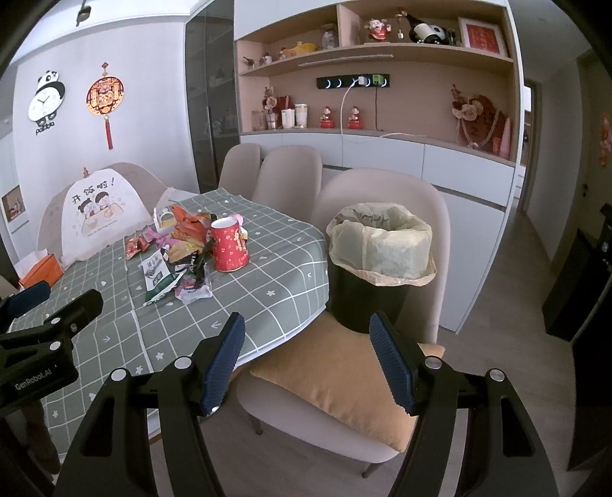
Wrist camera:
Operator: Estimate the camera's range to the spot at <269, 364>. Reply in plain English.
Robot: The distance from the camera to the spot at <269, 364> is 20.6 inches.
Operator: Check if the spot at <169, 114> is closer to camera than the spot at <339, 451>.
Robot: Nope
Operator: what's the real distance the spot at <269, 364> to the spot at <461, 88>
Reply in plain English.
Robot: A string stretched from the spot at <269, 364> to the spot at <461, 88> would measure 56.6 inches.
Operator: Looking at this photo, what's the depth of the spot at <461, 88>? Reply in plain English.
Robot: The spot at <461, 88> lies at roughly 30.6 inches from the camera.
